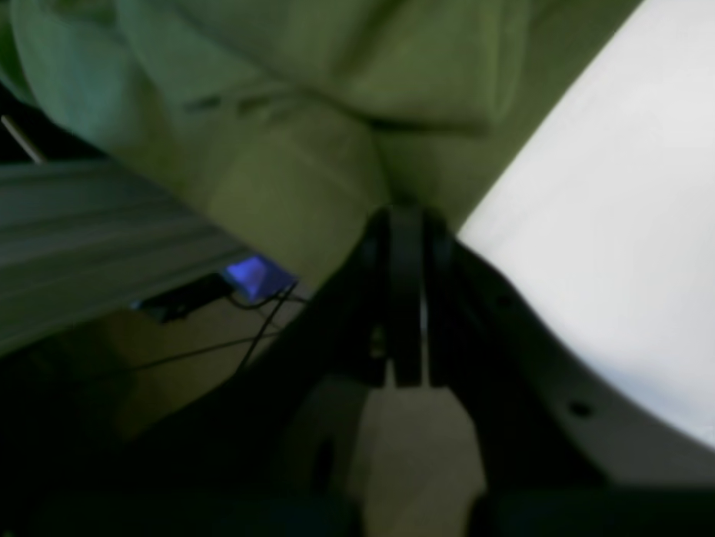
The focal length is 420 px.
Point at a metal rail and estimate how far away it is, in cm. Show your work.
Pixel: (41, 214)
Endpoints: (27, 164), (89, 319)
Apparent size = sqrt((89 - 27)**2 + (319 - 164)**2) = 167 px
Physical size ~ 7.5 cm
Depth = focal length * physical size / apparent size = 420 * 7.5 / 167 = 18.9 cm
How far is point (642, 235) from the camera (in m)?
0.145
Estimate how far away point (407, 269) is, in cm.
9.1
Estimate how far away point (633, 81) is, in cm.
13.6
